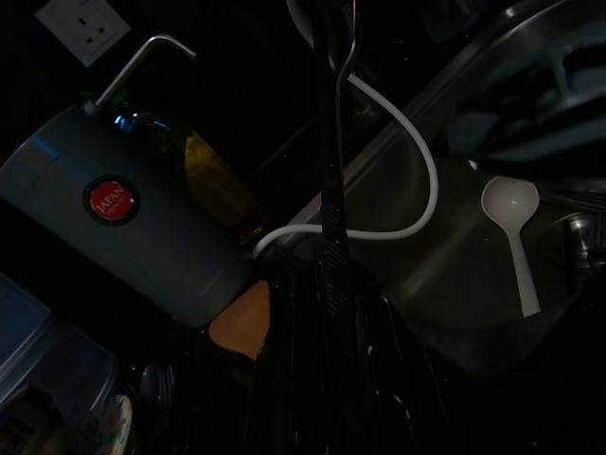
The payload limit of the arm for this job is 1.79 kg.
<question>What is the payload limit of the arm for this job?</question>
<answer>1.79 kg</answer>
<question>Please determine how far apart the white spoon near x=510, y=222 and pixel x=205, y=300 are. Answer in mm. Format: JSON</question>
<answer>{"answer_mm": 437}</answer>
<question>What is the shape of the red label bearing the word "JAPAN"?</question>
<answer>Circular</answer>
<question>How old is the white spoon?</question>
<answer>The photo cannot show its age.</answer>
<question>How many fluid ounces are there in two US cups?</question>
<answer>16 US fluid ounces</answer>
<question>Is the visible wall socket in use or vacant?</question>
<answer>The wall socket is vacant, with no plug inserted.</answer>
